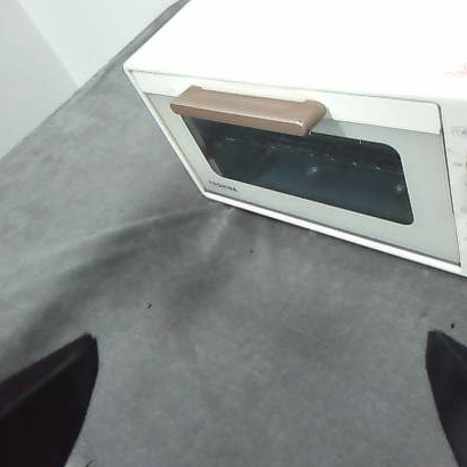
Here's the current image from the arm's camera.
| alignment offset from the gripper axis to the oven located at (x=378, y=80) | right 2.8 inches, up 1.6 inches |
